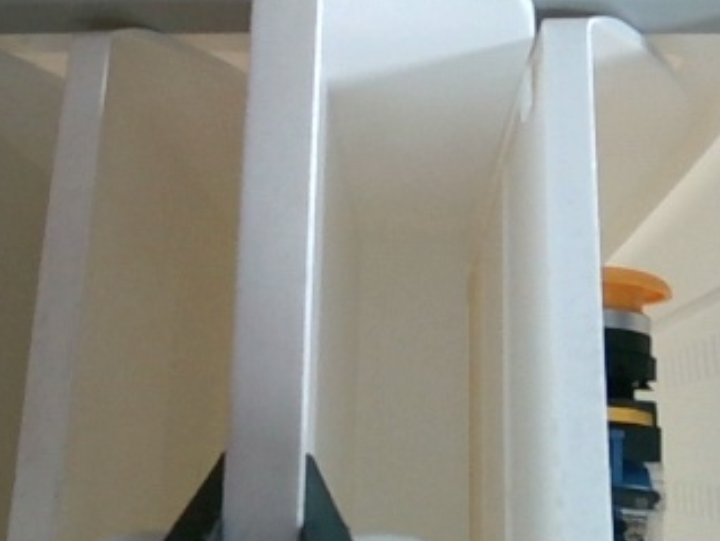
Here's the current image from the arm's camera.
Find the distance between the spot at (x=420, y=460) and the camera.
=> Roughly 40.7 centimetres from the viewpoint.
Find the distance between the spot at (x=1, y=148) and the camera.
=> Roughly 30.2 centimetres from the viewpoint.
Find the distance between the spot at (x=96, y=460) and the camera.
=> Roughly 24.2 centimetres from the viewpoint.
